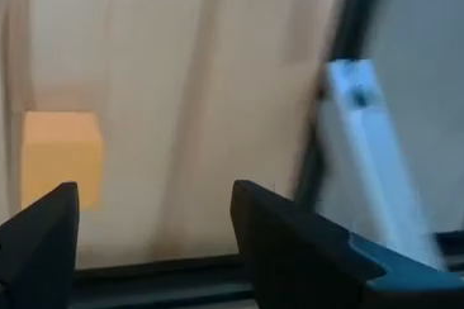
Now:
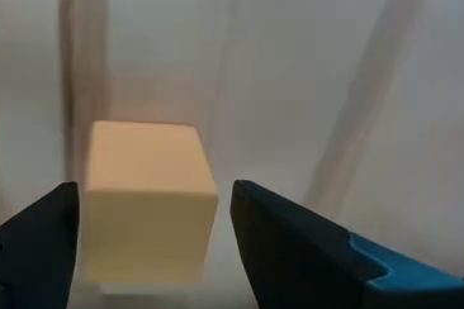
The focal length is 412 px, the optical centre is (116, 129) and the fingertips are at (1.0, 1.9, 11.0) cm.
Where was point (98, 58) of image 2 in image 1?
[27, 68]
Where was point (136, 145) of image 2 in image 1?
[54, 123]
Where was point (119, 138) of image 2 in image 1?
[44, 123]
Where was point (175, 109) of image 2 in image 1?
[80, 102]
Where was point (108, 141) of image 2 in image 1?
[36, 121]
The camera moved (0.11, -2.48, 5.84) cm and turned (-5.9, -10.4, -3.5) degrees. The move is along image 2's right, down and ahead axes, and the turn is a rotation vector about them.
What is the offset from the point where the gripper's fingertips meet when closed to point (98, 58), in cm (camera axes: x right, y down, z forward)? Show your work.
In image 1: (27, 68)
Lens distortion: small
With the camera's turn undone = (27, 68) rotated by (5.9, 10.4, 3.5) degrees = (107, 22)
Shift in y = 22 - 58 = -36 px
Pixels from centre = 22 - 129 = -107 px
Depth = (focal length × move down - pixels from centre × move ahead) / shift = (412 × (-2.48) - (-107) × 5.84) / (-36) = (-1021.76 - (-624.88)) / (-36) = -396.88 / (-36) = 11.0 cm
Right of the camera = (x - centre x) × depth / focal length = (98 - 116) × 11.0 / 412 = -0.5 cm
Down from the camera = (y - centre y) × depth / focal length = (58 - 129) × 11.0 / 412 = -1.9 cm
From the fingertips = (right, down, depth) - fingertips = (-0.5, -1.9, 11.0) - (1.0, 1.9, 11.0) = (-1.5, -3.8, 0.0) cm
If I closed now, would that point be between the fingertips? no
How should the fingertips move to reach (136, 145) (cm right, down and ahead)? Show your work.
In image 1: (54, 123)
Lens distortion: small
With the camera's turn undone = (54, 123) rotated by (5.9, 10.4, 3.5) degrees = (131, 79)
Shift in y = 79 - 145 = -66 px
Pixels from centre = 79 - 129 = -50 px
Depth = (focal length × move down - pixels from centre × move ahead) / shift = (412 × (-2.48) - (-50) × 5.84) / (-66) = (-1021.76 - (-292)) / (-66) = -729.76 / (-66) = 11.1 cm
Right of the camera = (x - centre x) × depth / focal length = (136 - 116) × 11.1 / 412 = 0.5 cm
Down from the camera = (y - centre y) × depth / focal length = (145 - 129) × 11.1 / 412 = 0.4 cm
From the fingertips = (right, down, depth) - fingertips = (0.5, 0.4, 11.1) - (1.0, 1.9, 11.0) = (-0.5, -1.5, 0.1) cm
If I closed now, would that point be between the fingertips? maybe
